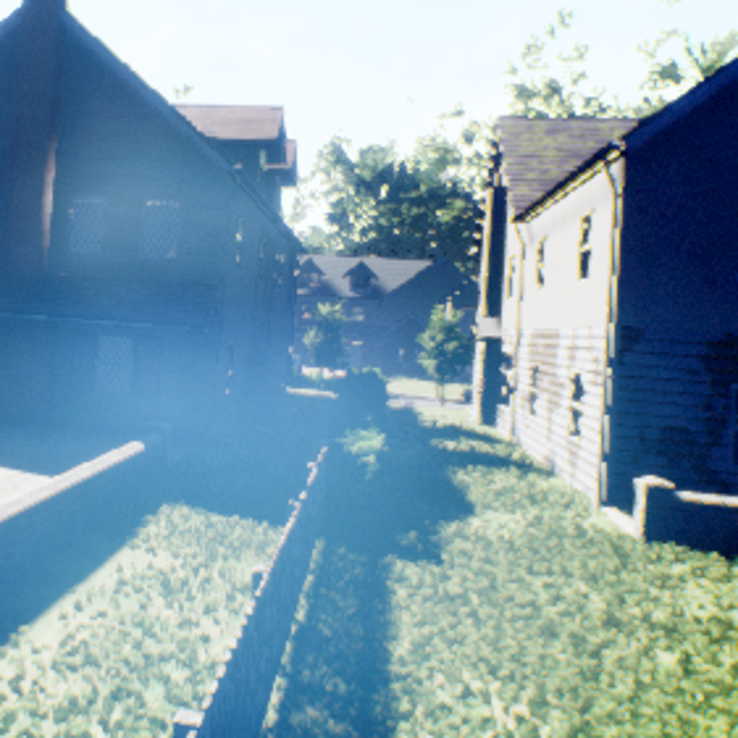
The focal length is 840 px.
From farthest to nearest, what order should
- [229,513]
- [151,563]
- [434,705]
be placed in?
[229,513] → [151,563] → [434,705]

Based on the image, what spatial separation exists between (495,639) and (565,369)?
12.5 m

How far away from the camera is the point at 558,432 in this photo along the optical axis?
70.4 ft

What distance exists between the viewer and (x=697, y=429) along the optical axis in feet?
56.8

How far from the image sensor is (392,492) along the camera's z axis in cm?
1675

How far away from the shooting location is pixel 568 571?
12.4 m

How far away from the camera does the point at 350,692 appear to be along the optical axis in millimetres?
7348

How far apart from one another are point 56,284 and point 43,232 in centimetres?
140

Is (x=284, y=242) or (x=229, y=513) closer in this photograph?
(x=229, y=513)

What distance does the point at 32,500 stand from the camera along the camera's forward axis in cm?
943

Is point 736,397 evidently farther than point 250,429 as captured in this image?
No

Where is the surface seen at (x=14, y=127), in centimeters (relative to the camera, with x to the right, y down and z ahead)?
(-904, -620, 1984)

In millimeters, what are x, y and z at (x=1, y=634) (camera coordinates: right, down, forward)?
(-3471, 2498, 7660)

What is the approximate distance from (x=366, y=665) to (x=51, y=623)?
306 cm

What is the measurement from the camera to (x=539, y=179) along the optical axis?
28.5 m

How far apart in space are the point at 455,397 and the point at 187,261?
47.9 m

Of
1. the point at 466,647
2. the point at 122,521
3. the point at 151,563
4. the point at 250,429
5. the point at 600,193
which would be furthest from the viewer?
the point at 250,429

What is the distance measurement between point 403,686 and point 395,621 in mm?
1544

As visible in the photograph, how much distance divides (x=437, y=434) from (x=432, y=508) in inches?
429

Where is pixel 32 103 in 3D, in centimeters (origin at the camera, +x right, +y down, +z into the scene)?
(-854, -678, 1980)

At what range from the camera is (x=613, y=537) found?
14.8 metres

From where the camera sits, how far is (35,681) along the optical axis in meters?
6.76

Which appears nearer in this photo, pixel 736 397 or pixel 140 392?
pixel 736 397
